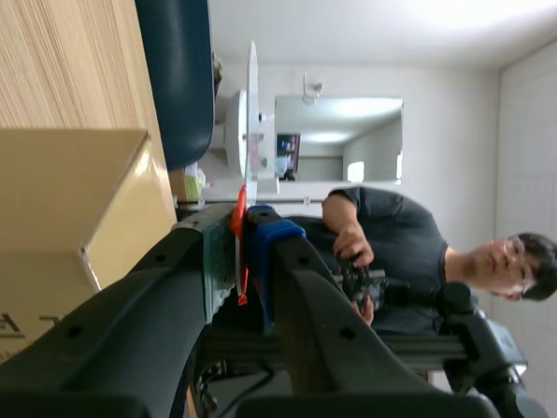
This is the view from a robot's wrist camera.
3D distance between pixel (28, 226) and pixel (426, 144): 2626 millimeters.
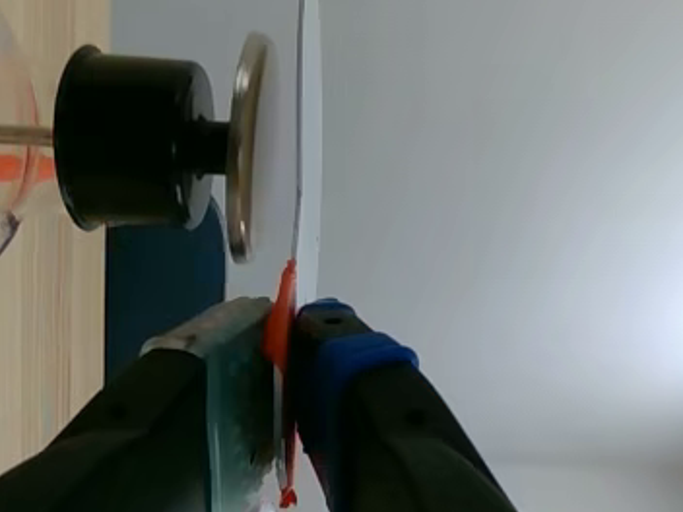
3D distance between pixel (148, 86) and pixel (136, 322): 467 millimeters.
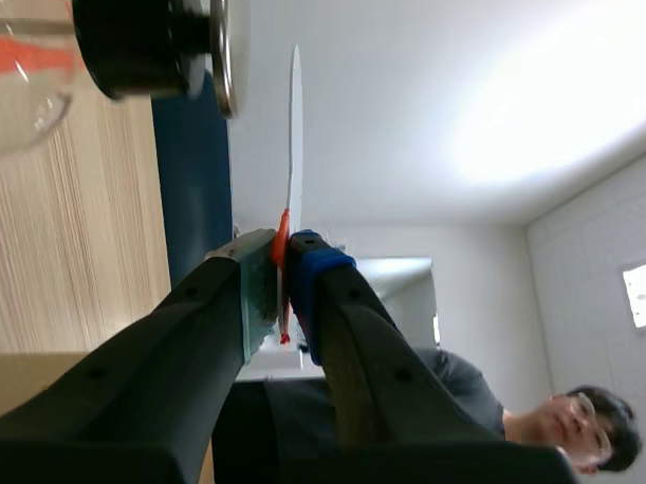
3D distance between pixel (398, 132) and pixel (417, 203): 744 millimeters.
